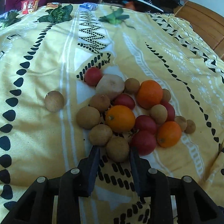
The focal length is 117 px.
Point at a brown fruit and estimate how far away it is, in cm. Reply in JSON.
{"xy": [117, 149], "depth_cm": 10.9}
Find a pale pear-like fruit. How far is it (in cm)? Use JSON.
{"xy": [109, 86], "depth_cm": 14.4}
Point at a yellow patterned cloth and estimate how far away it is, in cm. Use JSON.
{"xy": [40, 88], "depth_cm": 12.5}
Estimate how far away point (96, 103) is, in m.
0.134
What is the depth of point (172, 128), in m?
0.133
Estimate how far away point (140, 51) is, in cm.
25.6
